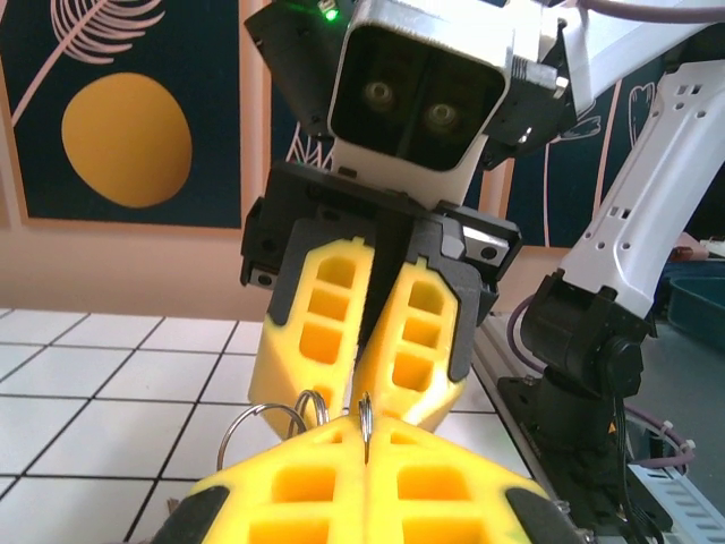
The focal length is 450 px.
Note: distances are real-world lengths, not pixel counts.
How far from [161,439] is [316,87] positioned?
325 millimetres

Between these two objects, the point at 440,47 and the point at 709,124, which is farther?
the point at 709,124

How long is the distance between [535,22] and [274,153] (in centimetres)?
55.1

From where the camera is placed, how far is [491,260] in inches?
6.74

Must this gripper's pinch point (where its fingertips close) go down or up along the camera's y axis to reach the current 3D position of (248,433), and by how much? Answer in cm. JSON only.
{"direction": "down", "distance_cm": 10.7}

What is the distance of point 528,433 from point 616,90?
1.658 ft

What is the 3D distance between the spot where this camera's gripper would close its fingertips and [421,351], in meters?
0.038

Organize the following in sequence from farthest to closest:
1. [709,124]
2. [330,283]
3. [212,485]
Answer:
[709,124] > [330,283] > [212,485]

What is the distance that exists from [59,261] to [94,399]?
33.8 centimetres

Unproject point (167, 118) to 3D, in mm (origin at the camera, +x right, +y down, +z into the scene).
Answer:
(-267, -215, 615)

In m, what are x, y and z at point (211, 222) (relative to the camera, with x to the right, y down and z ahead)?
(-0.220, -0.076, 0.659)

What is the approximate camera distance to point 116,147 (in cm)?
62.3

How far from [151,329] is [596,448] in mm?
518

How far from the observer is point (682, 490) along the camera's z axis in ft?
1.202

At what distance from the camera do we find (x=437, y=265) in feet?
0.465

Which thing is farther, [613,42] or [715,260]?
[715,260]

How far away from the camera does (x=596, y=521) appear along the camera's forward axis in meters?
0.320

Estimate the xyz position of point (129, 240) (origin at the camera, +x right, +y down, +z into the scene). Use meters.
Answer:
(-0.343, -0.050, 0.662)

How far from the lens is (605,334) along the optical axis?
335 millimetres

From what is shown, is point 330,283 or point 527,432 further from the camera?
point 527,432

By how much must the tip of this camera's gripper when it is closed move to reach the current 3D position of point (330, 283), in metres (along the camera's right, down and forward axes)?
(-0.010, -0.031, 0.036)

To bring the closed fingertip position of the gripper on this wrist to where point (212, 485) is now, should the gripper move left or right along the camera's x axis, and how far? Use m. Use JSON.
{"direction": "left", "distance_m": 0.023}

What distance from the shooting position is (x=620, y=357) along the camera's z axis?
0.332 meters

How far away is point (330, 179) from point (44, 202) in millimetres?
666

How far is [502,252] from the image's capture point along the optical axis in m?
0.168

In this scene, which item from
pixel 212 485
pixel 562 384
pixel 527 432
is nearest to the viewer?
pixel 212 485

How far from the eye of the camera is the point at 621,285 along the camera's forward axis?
0.334 metres
